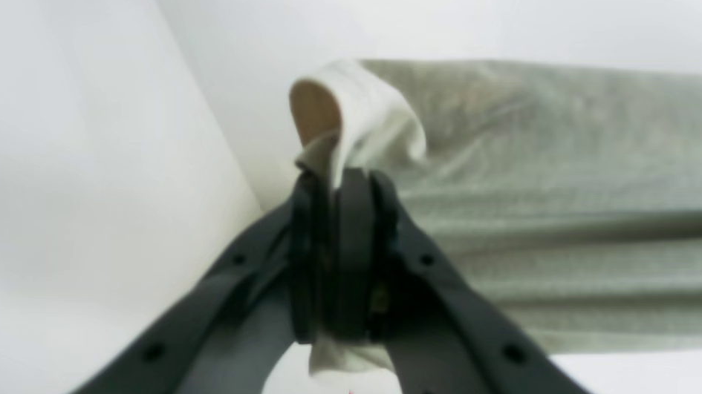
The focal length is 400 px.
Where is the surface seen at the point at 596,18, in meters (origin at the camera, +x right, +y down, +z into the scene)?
(0.266, -0.193, 0.456)

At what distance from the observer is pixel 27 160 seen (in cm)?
38.5

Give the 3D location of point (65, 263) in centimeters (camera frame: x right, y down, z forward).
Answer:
(-30.5, 7.0, 41.5)

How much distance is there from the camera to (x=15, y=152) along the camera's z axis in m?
0.38

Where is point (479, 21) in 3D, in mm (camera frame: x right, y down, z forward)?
(146, -200, 478)

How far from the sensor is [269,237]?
9.2 centimetres

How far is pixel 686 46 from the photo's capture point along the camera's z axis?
0.46m

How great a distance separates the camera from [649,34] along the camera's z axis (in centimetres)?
45.7

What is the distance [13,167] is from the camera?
0.37 meters

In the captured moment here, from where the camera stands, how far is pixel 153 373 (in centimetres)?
5.6

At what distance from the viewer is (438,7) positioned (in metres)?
0.47

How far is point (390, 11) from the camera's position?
486mm
